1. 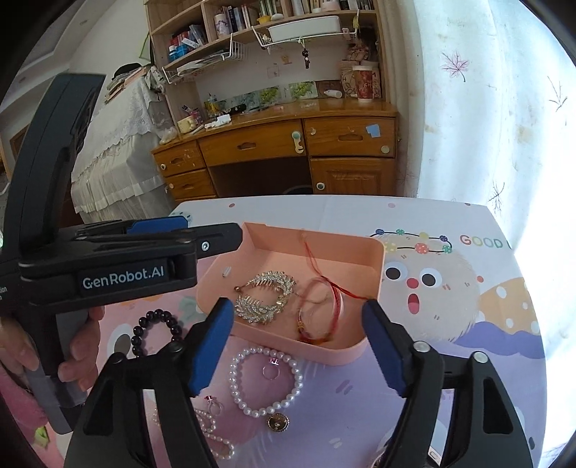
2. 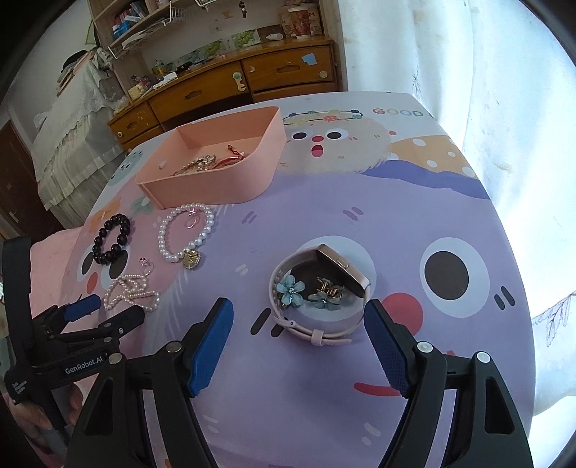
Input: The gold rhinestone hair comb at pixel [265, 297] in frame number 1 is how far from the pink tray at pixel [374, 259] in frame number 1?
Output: 12.9 cm
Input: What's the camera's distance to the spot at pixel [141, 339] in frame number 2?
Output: 15.4 cm
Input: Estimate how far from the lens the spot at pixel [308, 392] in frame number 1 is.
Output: 16.6 cm
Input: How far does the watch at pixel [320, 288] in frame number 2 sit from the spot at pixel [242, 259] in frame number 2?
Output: 7.1 cm
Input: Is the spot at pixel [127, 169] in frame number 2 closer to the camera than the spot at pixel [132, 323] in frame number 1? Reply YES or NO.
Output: NO
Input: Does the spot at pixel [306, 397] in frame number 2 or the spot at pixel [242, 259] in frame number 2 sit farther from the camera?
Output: The spot at pixel [242, 259] in frame number 2
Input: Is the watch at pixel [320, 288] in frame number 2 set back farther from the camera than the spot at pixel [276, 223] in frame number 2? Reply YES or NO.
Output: NO
